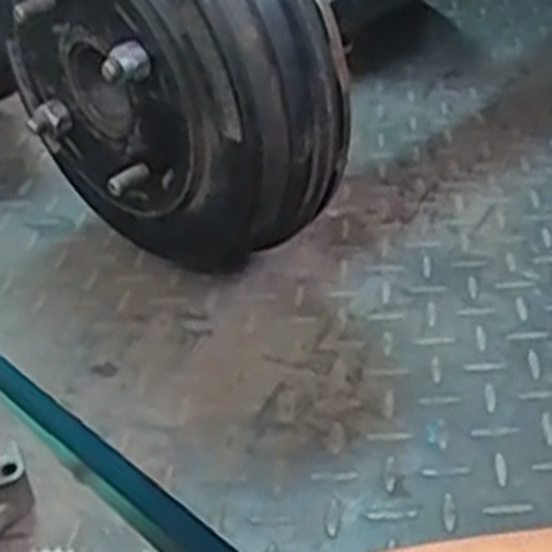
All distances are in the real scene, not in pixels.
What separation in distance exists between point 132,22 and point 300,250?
201mm

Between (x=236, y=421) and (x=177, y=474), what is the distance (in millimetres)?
47

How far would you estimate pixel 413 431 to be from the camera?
1.804ft

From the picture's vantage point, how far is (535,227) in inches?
28.09

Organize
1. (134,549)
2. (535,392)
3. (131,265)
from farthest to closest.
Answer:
(131,265)
(535,392)
(134,549)

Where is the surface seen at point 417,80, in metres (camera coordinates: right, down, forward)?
(0.130, -0.180, 0.948)

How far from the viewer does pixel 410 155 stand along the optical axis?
82.8 cm

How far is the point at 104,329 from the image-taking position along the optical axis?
655 millimetres

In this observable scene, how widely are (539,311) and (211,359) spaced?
19.9cm

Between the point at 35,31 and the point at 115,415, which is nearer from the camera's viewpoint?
the point at 115,415

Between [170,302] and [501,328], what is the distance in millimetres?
208

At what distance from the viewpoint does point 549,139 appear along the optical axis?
2.742ft

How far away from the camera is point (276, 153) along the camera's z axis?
58.3 cm

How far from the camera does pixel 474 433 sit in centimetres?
54.4

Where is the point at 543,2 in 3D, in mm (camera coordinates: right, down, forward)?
(287, -294, 1092)

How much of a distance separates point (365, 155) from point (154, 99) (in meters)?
0.274

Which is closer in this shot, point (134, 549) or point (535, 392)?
point (134, 549)

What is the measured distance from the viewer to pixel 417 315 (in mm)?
637

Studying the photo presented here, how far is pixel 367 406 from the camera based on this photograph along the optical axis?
572 mm

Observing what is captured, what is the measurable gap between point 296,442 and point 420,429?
0.065 metres

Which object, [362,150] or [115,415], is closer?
[115,415]

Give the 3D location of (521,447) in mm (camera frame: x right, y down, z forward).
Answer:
(125, 87, 533)

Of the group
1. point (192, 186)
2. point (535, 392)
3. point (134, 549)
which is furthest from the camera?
point (192, 186)
